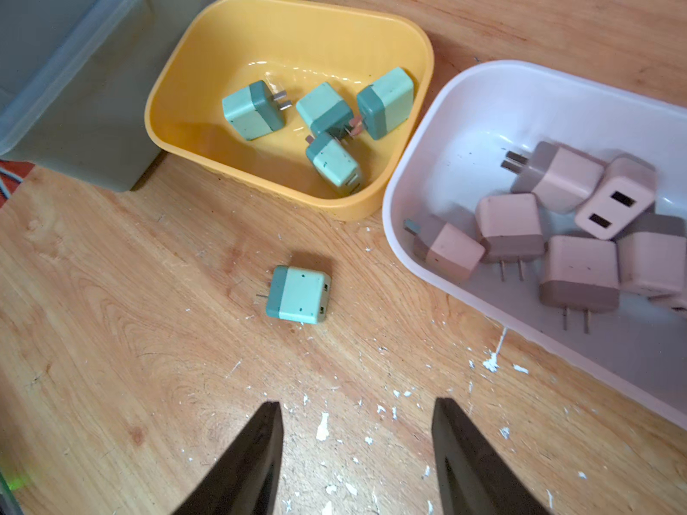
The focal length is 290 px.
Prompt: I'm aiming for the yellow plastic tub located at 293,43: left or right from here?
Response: The yellow plastic tub located at 293,43? left.

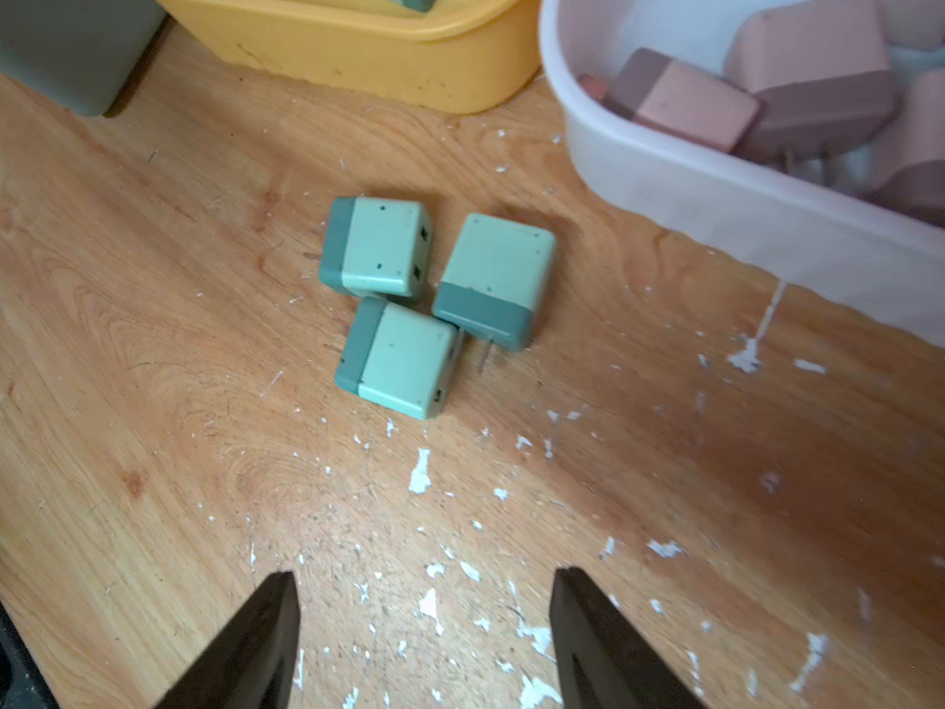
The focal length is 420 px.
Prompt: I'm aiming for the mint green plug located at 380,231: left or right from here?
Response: The mint green plug located at 380,231? left.

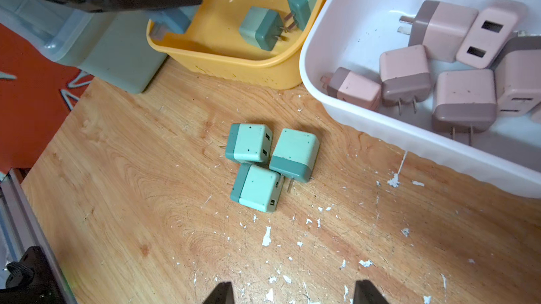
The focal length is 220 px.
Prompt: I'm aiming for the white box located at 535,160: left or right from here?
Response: The white box located at 535,160? right.

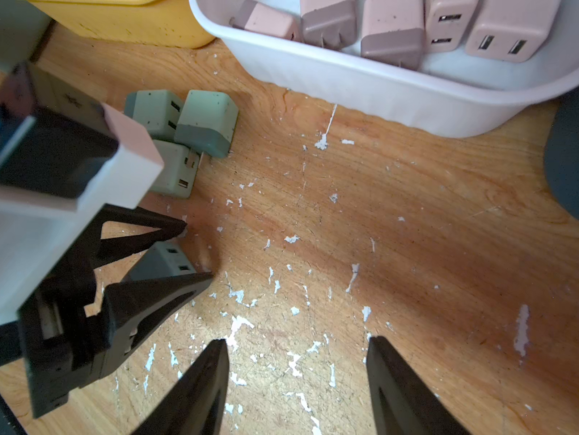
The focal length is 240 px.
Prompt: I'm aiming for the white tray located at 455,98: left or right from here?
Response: The white tray located at 455,98? right.

